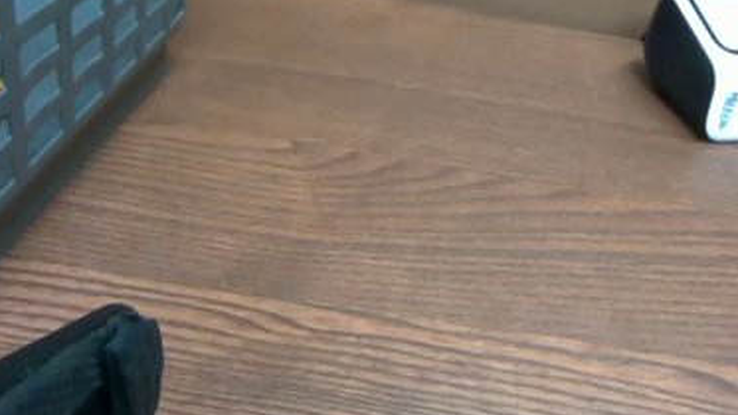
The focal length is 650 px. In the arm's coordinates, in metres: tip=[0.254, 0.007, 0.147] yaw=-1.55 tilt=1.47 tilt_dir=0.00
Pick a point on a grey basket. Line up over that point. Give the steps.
Grey basket: at (88, 16)
Where the gripper would land: below the picture
Offset right in the picture ≈ -0.162 m
Offset up in the picture ≈ 0.213 m
Picture right, in the arm's axes = (cos(yaw), sin(yaw)) = (cos(-1.55), sin(-1.55)) = (0.021, -1.000)
Picture up, in the arm's axes = (-sin(yaw), cos(yaw)) = (1.000, 0.021)
Move = offset right × picture right + offset up × picture up = -0.162 × (0.021, -1.000) + 0.213 × (1.000, 0.021) = (0.210, 0.166) m
Goal = tip + move = (0.254, 0.007) + (0.210, 0.166) = (0.464, 0.173) m
Distance to move = √(0.210² + 0.166²) = 0.268 m
Lined up to begin with (within 0.02 m)? 0.268 ≥ 0.02, so no
